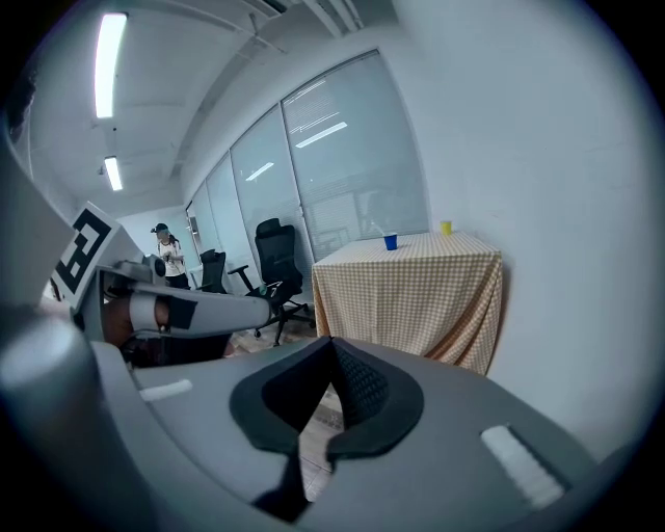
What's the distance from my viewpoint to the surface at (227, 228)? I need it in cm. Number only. 225.7
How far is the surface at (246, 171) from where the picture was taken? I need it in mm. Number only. 1691
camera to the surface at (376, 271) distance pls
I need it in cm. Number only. 62.9
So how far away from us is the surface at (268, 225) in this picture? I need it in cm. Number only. 153.3
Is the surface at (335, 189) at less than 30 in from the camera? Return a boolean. false
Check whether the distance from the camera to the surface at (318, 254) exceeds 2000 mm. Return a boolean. false
